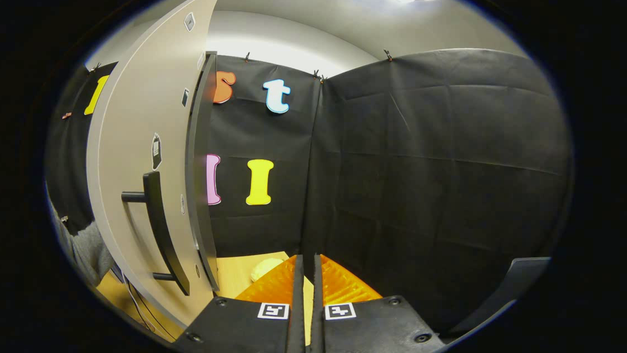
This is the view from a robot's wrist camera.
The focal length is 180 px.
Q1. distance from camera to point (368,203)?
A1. 84.8 centimeters

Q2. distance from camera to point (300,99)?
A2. 110.6 centimeters

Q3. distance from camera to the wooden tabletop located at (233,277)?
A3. 62.7 centimeters

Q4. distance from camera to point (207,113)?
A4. 49.9 centimeters

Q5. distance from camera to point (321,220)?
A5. 114.6 centimeters

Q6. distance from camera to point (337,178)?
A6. 104.1 centimeters

